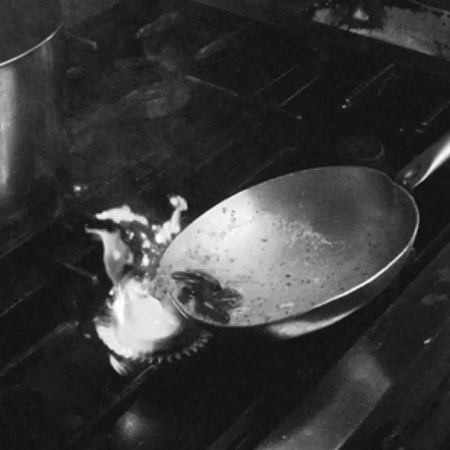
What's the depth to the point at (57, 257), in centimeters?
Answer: 128.3
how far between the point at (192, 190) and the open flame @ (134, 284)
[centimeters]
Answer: 16.7
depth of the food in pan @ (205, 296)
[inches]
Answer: 48.6
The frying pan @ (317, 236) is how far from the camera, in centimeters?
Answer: 135.1
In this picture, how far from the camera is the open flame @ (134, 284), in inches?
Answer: 50.3
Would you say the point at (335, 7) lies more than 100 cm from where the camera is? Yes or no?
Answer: Yes.
